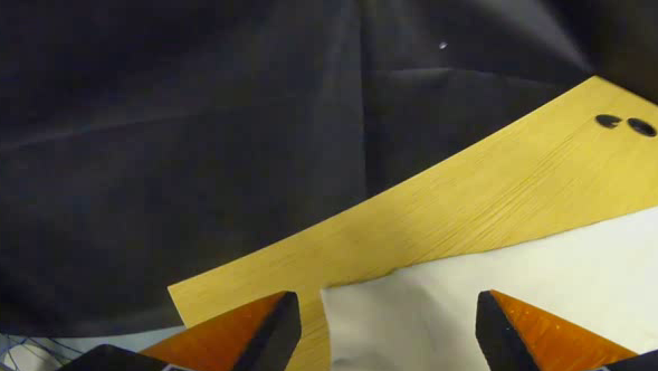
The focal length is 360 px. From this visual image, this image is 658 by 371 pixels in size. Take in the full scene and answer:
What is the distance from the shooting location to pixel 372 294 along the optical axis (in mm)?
249

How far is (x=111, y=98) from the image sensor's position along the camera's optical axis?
0.459m

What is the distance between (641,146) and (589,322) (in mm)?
354

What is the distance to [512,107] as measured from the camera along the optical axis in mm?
623

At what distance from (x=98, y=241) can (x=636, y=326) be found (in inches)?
30.58

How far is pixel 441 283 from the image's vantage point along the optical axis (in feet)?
0.812

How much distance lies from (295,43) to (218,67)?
0.130 meters

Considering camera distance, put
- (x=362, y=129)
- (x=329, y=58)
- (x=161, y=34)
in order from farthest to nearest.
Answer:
(x=362, y=129)
(x=329, y=58)
(x=161, y=34)

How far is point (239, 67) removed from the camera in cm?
51.7

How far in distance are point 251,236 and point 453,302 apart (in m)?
0.529

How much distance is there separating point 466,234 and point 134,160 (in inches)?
19.95

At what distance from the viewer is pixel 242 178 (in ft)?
2.052

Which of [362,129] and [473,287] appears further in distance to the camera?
[362,129]

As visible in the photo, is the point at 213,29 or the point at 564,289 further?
the point at 213,29

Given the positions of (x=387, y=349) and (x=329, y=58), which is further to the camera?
(x=329, y=58)

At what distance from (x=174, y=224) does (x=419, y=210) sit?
0.482 meters

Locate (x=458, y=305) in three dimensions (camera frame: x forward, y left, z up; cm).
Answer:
(23.2, -8.8, -10.1)

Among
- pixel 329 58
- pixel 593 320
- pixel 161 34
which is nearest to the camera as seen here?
pixel 593 320

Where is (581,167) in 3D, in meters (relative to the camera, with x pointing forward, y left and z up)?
(0.353, -0.302, 0.017)

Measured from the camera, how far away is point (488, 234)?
0.944ft

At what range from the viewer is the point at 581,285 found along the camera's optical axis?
22.4cm

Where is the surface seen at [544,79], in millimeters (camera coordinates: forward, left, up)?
(556, -403, 220)

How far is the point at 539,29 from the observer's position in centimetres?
50.0
